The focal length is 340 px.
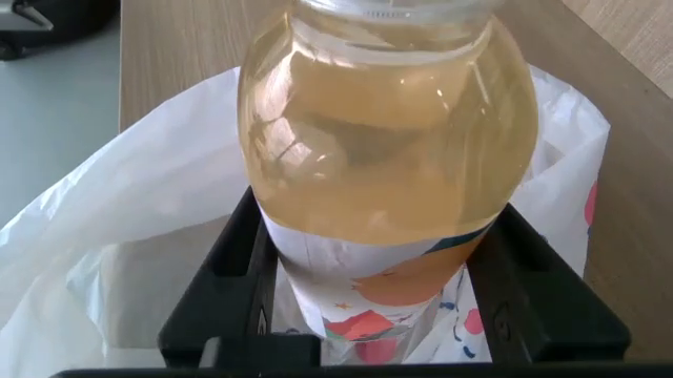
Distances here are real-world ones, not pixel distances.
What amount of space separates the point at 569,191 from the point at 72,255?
275 millimetres

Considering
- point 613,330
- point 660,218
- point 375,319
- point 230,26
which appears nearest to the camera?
point 613,330

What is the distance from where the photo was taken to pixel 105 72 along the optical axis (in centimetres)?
141.4

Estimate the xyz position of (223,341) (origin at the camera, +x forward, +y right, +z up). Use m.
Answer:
(0.063, -0.020, -0.029)

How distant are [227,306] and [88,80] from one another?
1681 mm

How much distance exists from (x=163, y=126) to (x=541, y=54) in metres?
0.330

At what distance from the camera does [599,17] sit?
0.330m

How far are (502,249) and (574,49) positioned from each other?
336 mm

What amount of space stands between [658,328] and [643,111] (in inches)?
7.16

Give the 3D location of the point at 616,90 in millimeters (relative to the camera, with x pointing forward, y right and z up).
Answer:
(292, 245, 83)

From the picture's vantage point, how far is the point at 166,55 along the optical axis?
32.1cm

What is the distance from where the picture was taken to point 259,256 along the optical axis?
0.084 meters

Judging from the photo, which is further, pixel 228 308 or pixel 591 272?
pixel 591 272

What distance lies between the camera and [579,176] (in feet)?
0.519

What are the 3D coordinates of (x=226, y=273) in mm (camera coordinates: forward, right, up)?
(81, -25, -21)

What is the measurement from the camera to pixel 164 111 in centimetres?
20.6

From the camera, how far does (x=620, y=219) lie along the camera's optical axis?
230mm

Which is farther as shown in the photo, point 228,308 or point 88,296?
point 88,296

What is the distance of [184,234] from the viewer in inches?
9.25

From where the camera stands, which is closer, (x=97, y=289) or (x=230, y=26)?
(x=97, y=289)

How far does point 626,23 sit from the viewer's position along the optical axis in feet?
1.009

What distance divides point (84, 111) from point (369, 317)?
5.156 feet

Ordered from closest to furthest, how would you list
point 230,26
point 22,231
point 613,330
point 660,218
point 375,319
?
point 613,330, point 375,319, point 22,231, point 660,218, point 230,26
